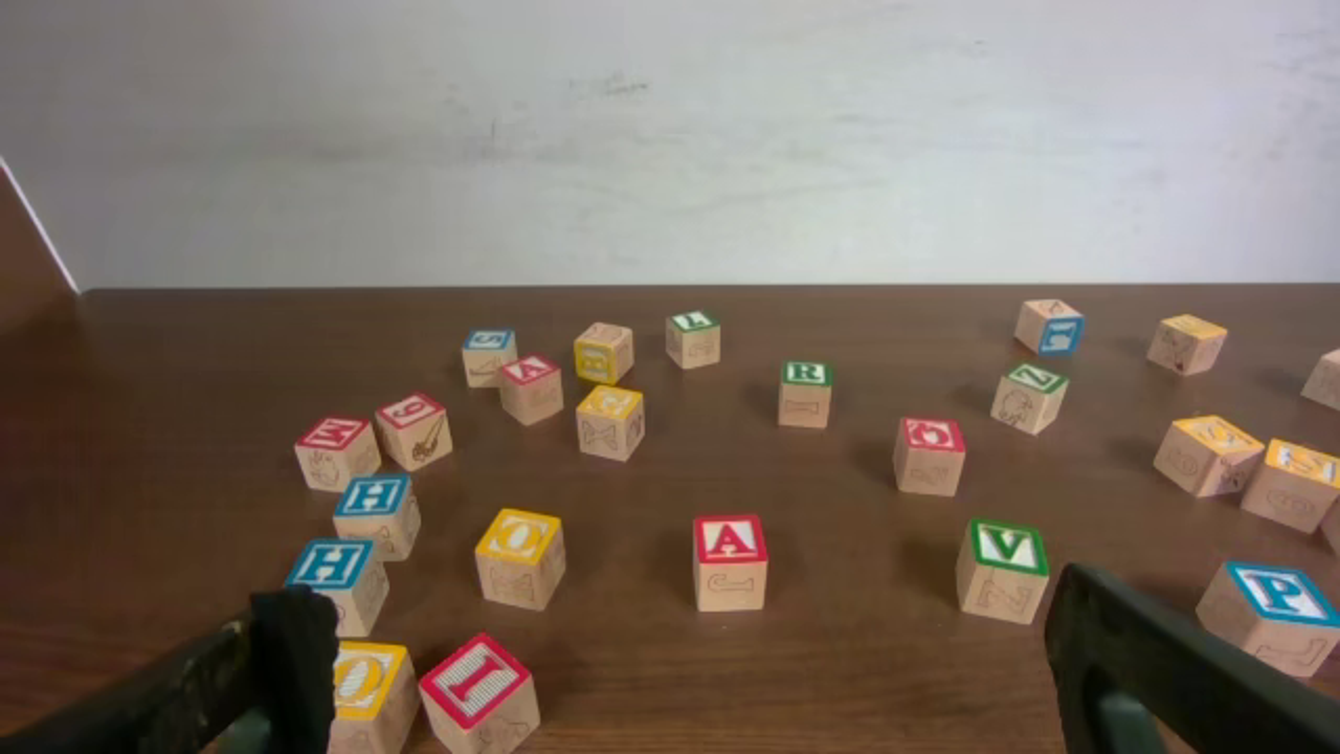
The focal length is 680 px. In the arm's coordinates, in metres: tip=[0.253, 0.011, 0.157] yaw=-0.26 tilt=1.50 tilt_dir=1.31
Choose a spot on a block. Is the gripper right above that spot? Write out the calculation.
Block: pixel (727, 535)
Going straight down, the gripper lands: below the picture
Offset right in the picture ~ 0.026 m
Offset up in the picture ~ 0.164 m
Picture right, in the arm's axes = (cos(yaw), sin(yaw)) = (cos(-0.26), sin(-0.26)) = (0.966, -0.257)
Picture up, in the arm's axes = (-sin(yaw), cos(yaw)) = (0.257, 0.966)
Move = offset right * picture right + offset up * picture up = 0.026 * (0.966, -0.257) + 0.164 * (0.257, 0.966) = (0.067, 0.152) m
Goal = tip + move = (0.253, 0.011) + (0.067, 0.152) = (0.320, 0.163) m
Length of the move = sqrt(0.067**2 + 0.152**2) = 0.166 m
Lined up (within 0.02 m)? 0.166 >= 0.02, so no
